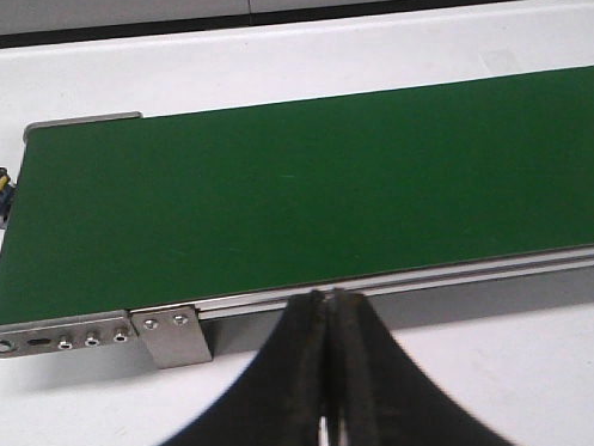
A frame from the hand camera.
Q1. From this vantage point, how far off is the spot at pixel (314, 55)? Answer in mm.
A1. 549 mm

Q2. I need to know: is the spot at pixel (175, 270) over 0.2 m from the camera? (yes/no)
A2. yes

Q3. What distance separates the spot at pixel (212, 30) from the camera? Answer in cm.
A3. 57.8 cm

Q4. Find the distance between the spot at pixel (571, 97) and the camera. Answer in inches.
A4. 15.8 in

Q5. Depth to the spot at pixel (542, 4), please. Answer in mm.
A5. 578 mm

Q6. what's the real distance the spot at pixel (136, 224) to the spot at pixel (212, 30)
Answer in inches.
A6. 11.5 in

